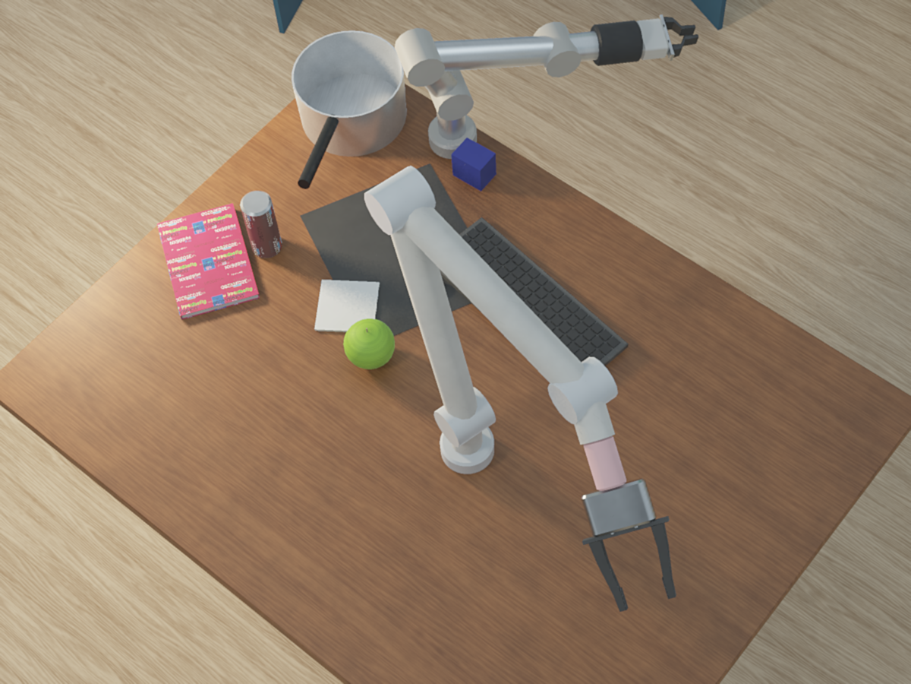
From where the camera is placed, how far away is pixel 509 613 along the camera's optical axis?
2388 mm

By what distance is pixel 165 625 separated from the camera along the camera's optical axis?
130.49 inches

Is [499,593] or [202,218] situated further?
[202,218]

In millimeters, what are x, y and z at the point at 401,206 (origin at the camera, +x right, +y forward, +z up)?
(-72, 2073, 179)

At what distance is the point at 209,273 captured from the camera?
2717mm

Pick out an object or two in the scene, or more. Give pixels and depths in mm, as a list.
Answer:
- can [261, 224]: 2653 mm
- block [474, 164]: 2752 mm

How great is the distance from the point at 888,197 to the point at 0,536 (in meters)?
2.210

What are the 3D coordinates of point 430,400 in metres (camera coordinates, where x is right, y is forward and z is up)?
(-0.042, 2.584, -0.095)

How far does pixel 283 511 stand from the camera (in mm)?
2494

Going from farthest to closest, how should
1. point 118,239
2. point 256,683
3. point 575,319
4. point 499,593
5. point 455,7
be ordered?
point 455,7 → point 118,239 → point 256,683 → point 575,319 → point 499,593

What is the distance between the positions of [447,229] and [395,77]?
0.864m

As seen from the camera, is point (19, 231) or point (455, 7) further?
point (455, 7)

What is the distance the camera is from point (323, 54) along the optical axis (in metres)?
2.878

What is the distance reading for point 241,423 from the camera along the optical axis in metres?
2.578

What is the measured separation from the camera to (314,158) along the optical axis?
268.1 centimetres

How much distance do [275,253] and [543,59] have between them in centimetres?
57.8

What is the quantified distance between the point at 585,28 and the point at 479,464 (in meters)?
1.934

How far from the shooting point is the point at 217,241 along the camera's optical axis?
275.0 cm
